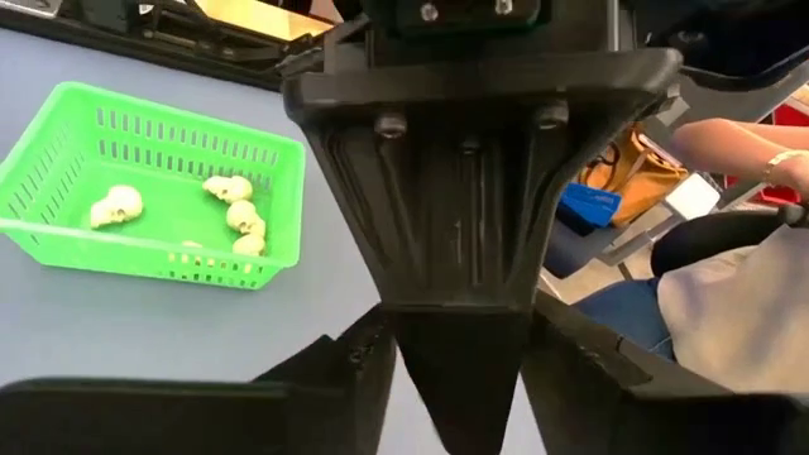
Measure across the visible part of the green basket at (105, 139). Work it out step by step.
Actual size ≈ 11.5 cm
Edges: (142, 275), (162, 105)
Apparent size = √((162 - 142)² + (275 - 105)²) = 171 px
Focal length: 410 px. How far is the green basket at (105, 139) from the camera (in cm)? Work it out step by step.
Depth = focal length · actual size / apparent size = 410 · 11.5 / 171 = 27.6 cm
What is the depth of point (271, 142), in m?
0.305
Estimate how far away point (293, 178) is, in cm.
29.6
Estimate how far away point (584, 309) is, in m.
0.719
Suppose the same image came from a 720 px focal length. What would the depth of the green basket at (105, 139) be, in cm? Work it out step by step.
Depth = focal length · actual size / apparent size = 720 · 11.5 / 171 = 48.4 cm
